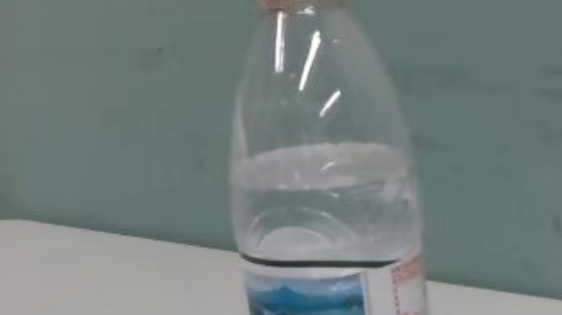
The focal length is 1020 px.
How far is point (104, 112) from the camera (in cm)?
86.7
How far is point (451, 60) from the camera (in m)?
0.633
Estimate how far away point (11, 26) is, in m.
0.914
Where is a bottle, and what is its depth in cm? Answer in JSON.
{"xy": [325, 214], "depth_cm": 31.7}
